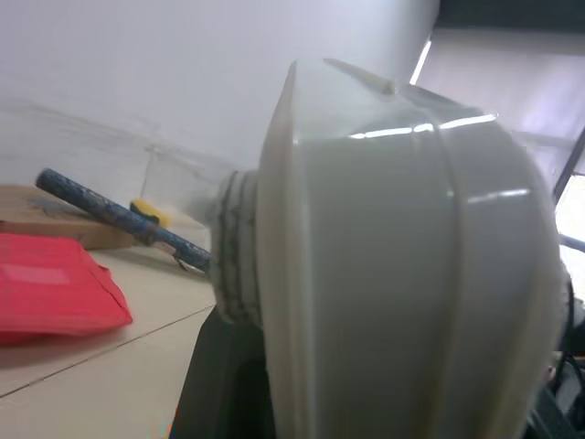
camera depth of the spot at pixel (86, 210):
543 mm
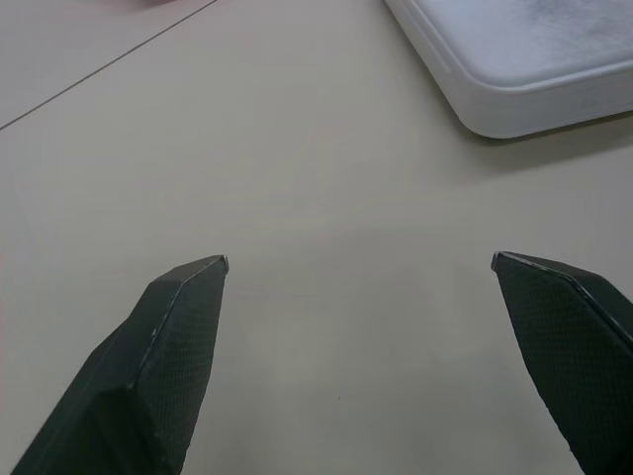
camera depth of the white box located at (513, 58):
134 mm
